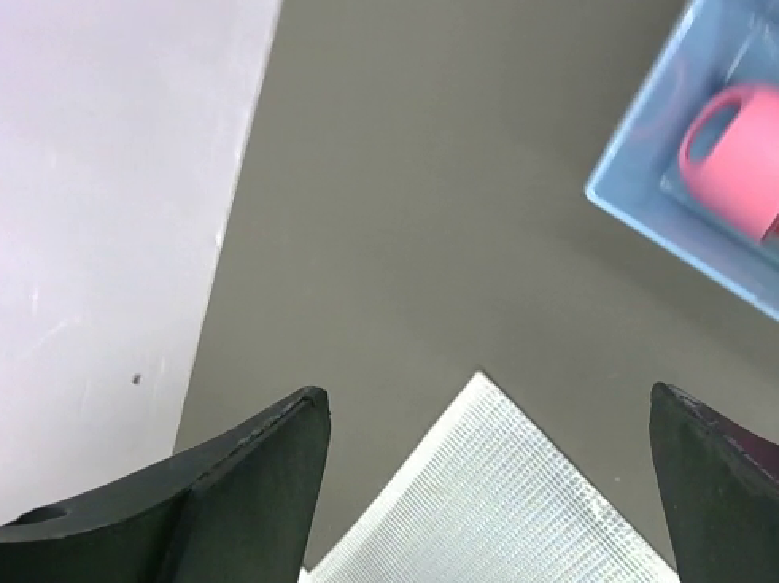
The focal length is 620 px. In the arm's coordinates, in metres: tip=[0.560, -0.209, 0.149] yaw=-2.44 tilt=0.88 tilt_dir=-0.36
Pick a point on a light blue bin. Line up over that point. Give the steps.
Light blue bin: pixel (762, 23)
Going straight down, the gripper lands at: (643, 334)
Offset right in the image ~ 0.042 m
Offset up in the image ~ 0.113 m
Image right, in the arm's axes = (cos(yaw), sin(yaw)) = (cos(-2.44), sin(-2.44)) = (-0.764, -0.645)
Image up, in the arm's axes = (-sin(yaw), cos(yaw)) = (0.645, -0.764)
Move = offset right * image right + offset up * image up = 0.042 * (-0.764, -0.645) + 0.113 * (0.645, -0.764) = (0.041, -0.113) m
Goal = tip + move = (0.560, -0.209) + (0.041, -0.113) = (0.601, -0.322) m
Distance to move = sqrt(0.041**2 + (-0.113)**2) = 0.120 m
Already lined up (within 0.02 m)? 0.120 >= 0.02, so no
